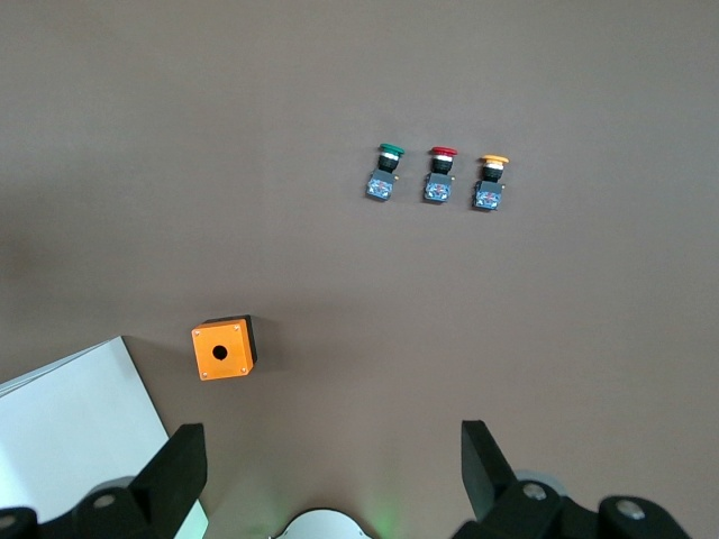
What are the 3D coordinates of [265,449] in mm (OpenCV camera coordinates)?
(-160, 297, 720)

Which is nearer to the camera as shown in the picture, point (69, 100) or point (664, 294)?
point (69, 100)

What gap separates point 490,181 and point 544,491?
1.950 feet

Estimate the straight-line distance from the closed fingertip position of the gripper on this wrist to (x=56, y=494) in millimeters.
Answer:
472

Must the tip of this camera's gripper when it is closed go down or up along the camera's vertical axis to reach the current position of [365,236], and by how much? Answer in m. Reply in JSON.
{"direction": "up", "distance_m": 0.114}

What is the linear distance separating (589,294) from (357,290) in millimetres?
369

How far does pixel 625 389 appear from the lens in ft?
2.331

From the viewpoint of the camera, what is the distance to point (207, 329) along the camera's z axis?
0.630 m

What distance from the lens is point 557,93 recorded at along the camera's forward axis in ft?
2.129

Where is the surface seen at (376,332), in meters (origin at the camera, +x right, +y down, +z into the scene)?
(0.024, 0.099, 0.696)

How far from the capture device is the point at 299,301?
689 millimetres

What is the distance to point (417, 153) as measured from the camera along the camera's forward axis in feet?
2.167

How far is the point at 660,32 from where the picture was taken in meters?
0.636

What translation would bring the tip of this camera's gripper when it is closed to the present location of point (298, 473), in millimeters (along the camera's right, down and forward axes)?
(-96, 280, 562)

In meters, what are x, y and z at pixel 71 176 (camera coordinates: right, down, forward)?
(-0.447, -0.145, 0.663)

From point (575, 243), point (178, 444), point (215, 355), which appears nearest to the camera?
point (178, 444)

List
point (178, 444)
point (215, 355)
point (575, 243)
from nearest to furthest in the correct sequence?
1. point (178, 444)
2. point (215, 355)
3. point (575, 243)

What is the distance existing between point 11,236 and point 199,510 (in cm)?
53.2

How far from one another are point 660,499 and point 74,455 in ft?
2.934

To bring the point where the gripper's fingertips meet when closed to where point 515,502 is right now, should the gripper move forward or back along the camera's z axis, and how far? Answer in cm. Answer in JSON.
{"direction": "back", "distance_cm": 6.2}

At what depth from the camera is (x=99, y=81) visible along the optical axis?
645mm

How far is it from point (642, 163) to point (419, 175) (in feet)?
1.127

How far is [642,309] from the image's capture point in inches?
27.29

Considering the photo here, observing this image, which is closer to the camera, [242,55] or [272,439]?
[242,55]

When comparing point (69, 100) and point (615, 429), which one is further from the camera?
point (615, 429)

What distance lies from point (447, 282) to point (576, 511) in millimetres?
589

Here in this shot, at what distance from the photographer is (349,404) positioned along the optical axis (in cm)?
71.2
